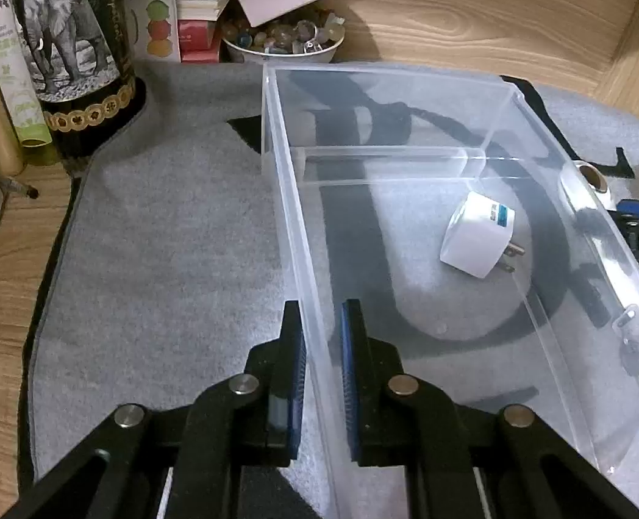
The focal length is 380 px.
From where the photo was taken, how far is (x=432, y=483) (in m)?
0.054

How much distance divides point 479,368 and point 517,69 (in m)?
0.399

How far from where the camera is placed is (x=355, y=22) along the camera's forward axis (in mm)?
330

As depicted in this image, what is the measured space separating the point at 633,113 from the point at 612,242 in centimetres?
39.8

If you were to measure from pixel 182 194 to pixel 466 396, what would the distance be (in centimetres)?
19.5

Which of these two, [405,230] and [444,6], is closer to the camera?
[405,230]

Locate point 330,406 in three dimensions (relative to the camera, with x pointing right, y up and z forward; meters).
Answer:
(0.003, -0.041, 0.098)

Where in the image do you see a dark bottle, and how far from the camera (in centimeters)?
(65,7), 12.3 centimeters

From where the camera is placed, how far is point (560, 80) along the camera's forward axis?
0.397 m

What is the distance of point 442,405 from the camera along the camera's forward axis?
72 mm

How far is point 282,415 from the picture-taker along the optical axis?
0.247 feet

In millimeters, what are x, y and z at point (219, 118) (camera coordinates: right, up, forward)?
(-72, 100, 248)

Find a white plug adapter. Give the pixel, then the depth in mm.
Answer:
(480, 236), 187 mm

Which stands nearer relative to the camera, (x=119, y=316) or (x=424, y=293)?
(x=119, y=316)

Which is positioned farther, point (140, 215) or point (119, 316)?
point (140, 215)

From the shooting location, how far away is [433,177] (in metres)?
0.249

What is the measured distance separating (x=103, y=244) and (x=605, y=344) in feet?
0.925

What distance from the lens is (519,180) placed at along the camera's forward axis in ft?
0.684

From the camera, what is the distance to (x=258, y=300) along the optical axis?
0.612 feet

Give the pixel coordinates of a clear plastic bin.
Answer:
(388, 69)
